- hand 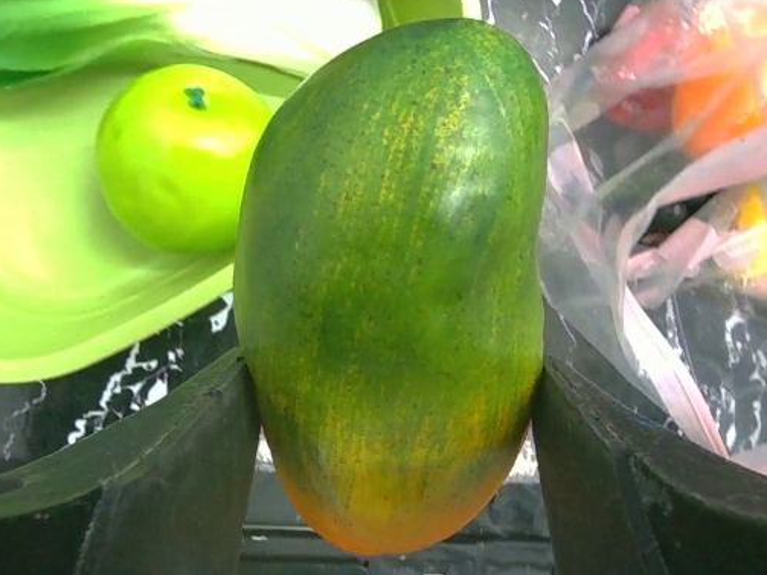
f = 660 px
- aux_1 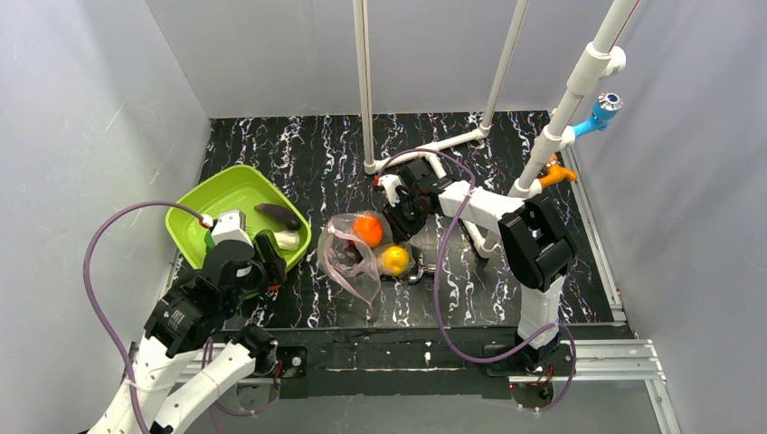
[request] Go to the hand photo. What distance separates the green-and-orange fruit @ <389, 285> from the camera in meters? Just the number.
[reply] 0.110
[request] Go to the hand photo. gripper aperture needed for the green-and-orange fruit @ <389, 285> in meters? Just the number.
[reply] 0.058
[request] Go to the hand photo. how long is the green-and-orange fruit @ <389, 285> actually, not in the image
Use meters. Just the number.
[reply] 0.104
